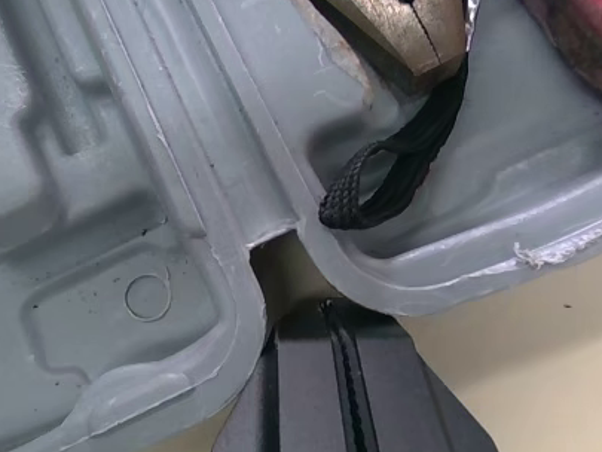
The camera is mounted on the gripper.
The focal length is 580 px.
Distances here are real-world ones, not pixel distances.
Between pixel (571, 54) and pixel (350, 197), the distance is 46 mm.
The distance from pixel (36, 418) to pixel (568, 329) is 90 mm.
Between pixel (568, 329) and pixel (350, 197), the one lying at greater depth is pixel (568, 329).
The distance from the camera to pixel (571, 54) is 97 mm.
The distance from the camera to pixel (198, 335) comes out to 95 mm.
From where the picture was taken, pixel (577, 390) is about 99 mm away.
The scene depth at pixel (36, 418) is 91 mm.
